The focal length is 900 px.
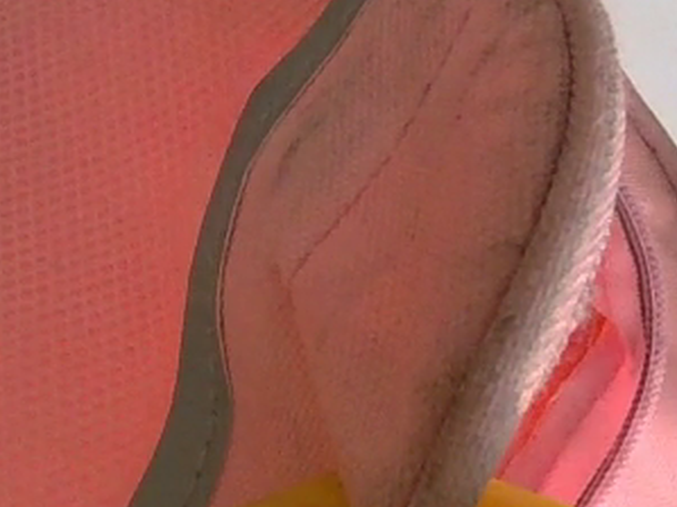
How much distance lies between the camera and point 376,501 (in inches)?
2.90

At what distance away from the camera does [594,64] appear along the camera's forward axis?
8.0 centimetres

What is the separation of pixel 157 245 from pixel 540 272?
0.385 feet

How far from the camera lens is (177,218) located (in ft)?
0.579

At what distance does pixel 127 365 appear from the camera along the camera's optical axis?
0.175 m

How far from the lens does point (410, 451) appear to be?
7.2 centimetres

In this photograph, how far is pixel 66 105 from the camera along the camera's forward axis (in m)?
0.179

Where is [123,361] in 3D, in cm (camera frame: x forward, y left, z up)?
(17.5, 4.1, -2.0)

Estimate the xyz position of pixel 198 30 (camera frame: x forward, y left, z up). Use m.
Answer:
(0.177, 0.028, 0.045)

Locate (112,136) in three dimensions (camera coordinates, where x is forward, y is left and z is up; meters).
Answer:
(0.179, 0.045, 0.023)

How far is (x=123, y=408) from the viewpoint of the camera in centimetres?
17.4

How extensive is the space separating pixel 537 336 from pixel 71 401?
125 millimetres

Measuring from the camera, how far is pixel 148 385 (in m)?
0.174

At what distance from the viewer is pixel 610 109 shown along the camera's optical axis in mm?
77

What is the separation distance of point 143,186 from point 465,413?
0.121 metres
